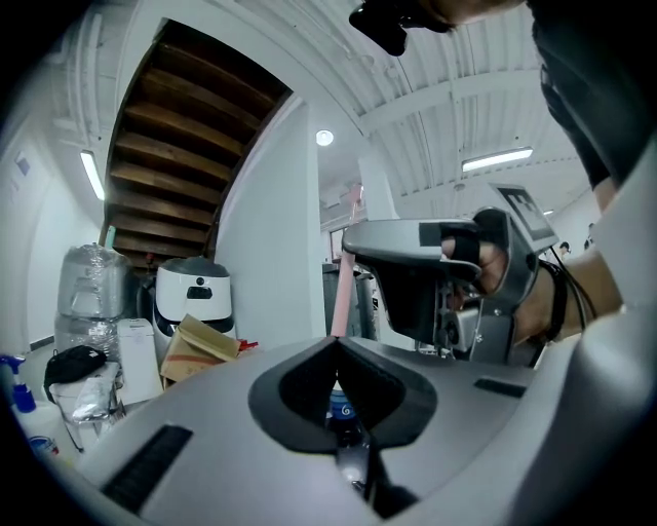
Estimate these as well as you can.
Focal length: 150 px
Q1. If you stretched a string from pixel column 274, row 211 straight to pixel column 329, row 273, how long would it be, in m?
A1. about 0.534 m

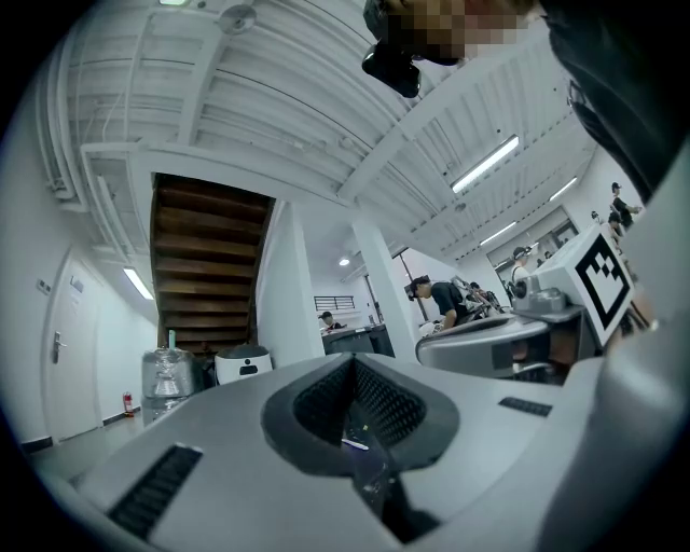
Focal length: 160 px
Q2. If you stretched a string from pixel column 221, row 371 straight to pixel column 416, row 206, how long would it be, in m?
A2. about 3.165 m

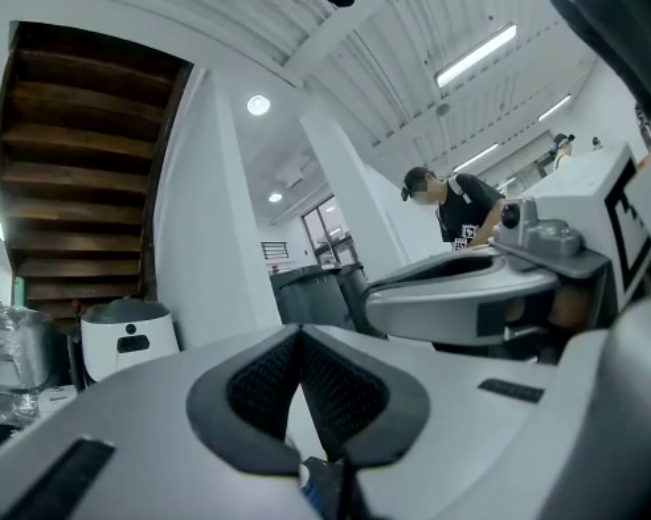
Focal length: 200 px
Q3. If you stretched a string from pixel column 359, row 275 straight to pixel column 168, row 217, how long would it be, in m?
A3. about 1.595 m

